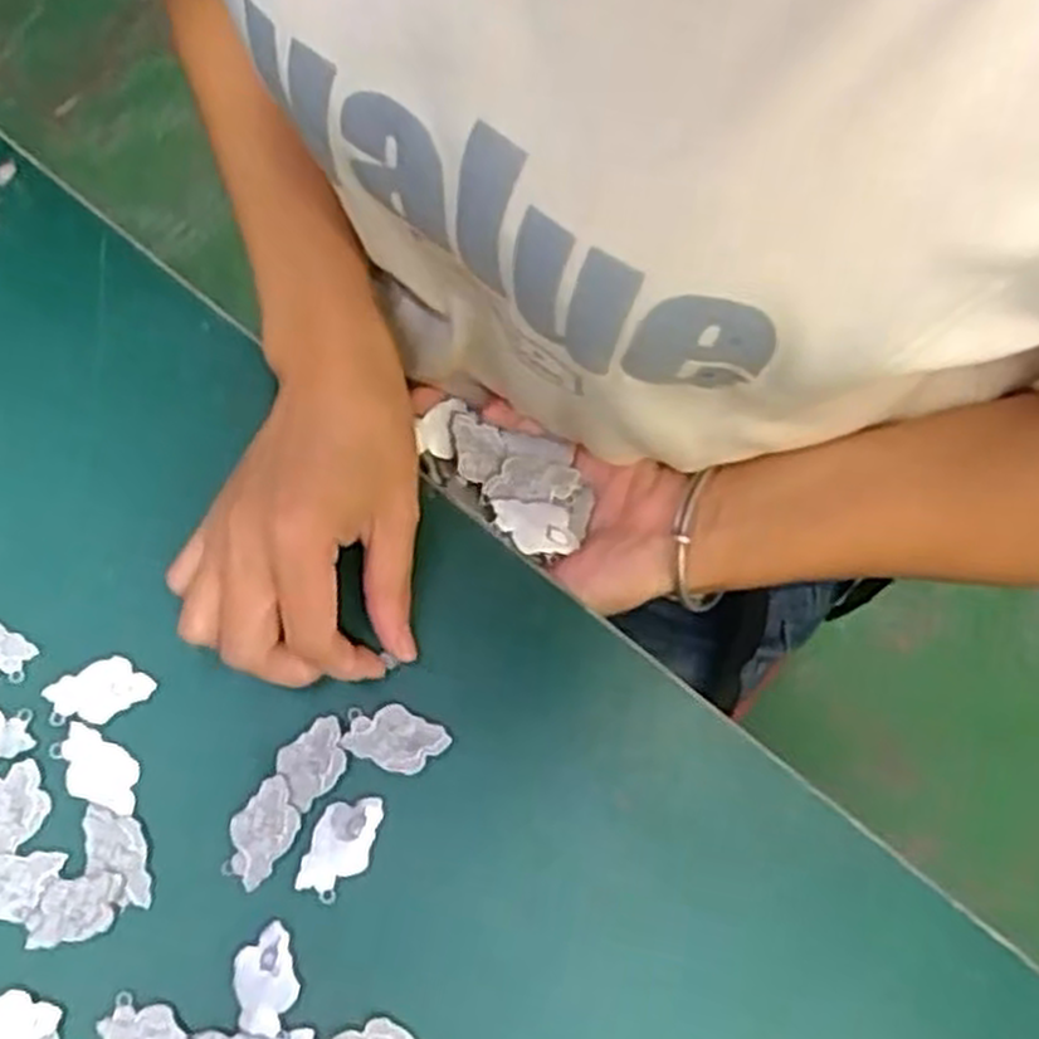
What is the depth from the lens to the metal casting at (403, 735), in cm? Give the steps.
Opposite edges: (350, 712), (442, 753)
Actual span across the line of sight ~ 3.7 cm
Span in the image = sqrt((442 - 350)**2 + (753 - 712)**2) = 101 px
Focal length ~ 1000 px
Distance from the camera = focal length * actual span / span in the image = 1000 * 3.7 / 101 = 36.6 cm
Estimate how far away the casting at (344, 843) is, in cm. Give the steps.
Opposite edges: (369, 796), (326, 903)
Actual span across the line of sight ~ 4.1 cm
Span in the image = sqrt((369 - 326)**2 + (903 - 796)**2) = 115 px
Distance from the camera = focal length * actual span / span in the image = 1000 * 4.1 / 115 = 35.7 cm
